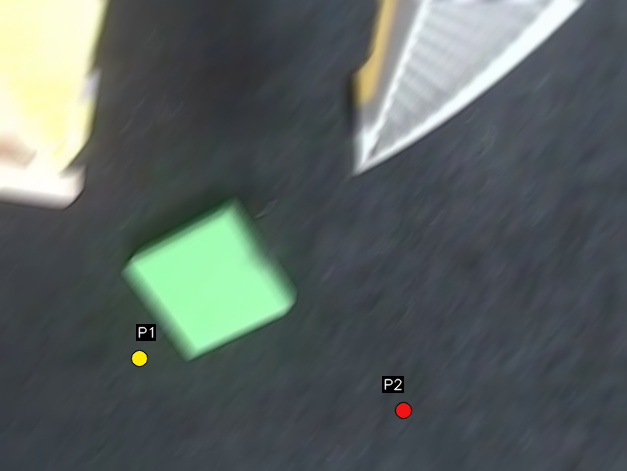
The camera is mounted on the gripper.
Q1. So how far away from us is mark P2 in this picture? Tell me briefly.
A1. Maybe 20.2 cm.

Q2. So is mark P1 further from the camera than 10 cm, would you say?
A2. Yes.

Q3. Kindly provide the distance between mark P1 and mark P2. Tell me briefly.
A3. roughly 8.6 cm

